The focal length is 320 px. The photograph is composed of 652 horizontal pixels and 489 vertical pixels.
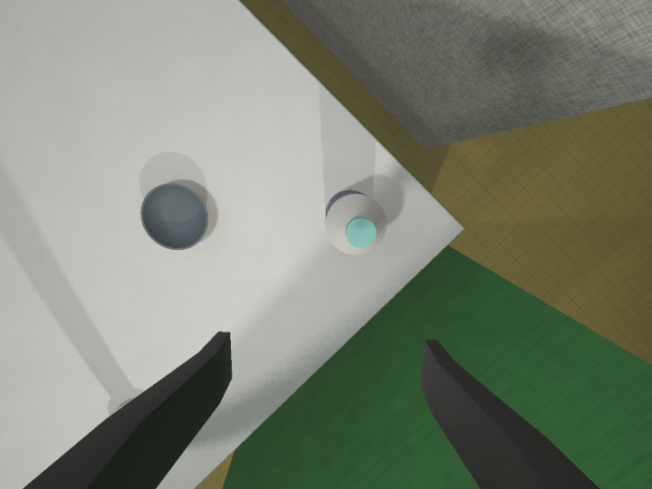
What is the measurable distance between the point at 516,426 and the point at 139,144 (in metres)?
0.52

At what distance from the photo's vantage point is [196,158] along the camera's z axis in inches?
17.98

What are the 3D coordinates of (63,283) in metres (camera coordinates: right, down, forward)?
(-0.405, 0.061, 0.496)

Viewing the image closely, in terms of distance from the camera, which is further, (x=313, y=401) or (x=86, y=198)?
(x=313, y=401)

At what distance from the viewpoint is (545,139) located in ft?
3.97

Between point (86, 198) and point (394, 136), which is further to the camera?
point (394, 136)

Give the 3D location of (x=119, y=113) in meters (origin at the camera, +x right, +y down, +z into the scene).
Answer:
(-0.284, -0.180, 0.443)

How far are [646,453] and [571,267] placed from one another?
124.2 centimetres

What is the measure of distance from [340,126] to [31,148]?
0.44 meters

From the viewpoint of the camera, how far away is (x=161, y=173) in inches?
18.14

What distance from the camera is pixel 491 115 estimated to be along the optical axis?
0.67m

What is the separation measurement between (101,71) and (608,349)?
74.2 cm

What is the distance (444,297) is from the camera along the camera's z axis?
752mm

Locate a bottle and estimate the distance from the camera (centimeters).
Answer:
(357, 226), 31.7 centimeters

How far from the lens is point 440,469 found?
1.490ft

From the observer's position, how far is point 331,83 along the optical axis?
45.80 inches

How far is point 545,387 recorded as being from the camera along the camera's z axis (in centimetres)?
42.1

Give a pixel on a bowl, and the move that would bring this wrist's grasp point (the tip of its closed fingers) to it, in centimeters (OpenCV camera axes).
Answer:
(174, 216), offset (-22.2, -8.9, 33.6)

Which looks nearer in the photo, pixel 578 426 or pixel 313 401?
pixel 578 426
